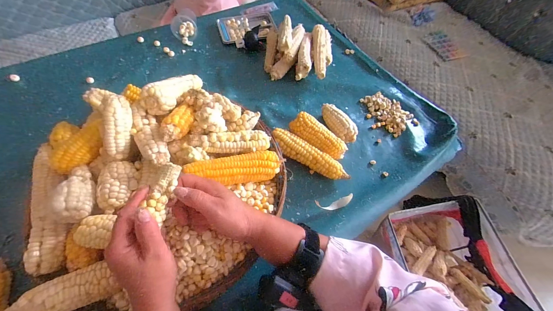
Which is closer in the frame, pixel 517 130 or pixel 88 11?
pixel 517 130

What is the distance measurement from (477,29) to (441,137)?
3.966ft

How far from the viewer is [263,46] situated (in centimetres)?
61.9

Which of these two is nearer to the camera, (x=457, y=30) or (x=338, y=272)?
(x=338, y=272)

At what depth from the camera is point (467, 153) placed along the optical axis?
95.9 cm

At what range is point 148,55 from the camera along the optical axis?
0.594 m

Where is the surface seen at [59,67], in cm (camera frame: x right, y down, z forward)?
(-50.9, -20.5, 55.0)

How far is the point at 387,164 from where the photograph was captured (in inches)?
18.77

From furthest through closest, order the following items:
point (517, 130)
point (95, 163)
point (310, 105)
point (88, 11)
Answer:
point (88, 11), point (517, 130), point (310, 105), point (95, 163)

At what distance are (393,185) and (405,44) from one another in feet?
3.135

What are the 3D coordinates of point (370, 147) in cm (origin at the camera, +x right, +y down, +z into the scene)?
(19.9, -1.8, 49.8)

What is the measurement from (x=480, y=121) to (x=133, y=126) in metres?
1.184

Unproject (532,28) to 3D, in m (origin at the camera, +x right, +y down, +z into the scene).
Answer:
(1.241, -0.616, 1.135)

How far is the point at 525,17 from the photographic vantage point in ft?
3.573

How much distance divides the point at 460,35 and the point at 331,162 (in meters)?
1.206

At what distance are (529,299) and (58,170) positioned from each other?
111.2 cm

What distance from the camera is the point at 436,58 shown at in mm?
1055

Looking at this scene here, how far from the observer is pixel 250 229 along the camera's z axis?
0.937ft

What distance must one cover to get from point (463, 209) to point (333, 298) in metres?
0.710

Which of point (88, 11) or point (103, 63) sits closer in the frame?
point (103, 63)

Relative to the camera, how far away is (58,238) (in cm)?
30.1

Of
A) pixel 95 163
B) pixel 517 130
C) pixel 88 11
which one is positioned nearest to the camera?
pixel 95 163

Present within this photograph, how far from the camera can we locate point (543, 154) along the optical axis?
35.15 inches
